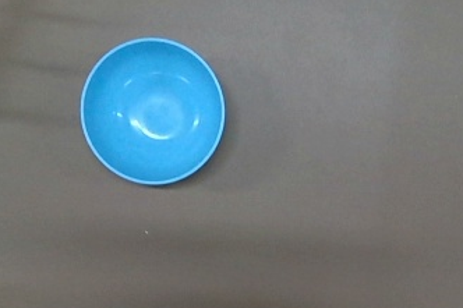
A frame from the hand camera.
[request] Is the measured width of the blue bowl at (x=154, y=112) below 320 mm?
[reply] yes
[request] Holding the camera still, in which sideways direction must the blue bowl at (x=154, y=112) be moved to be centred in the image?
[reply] right
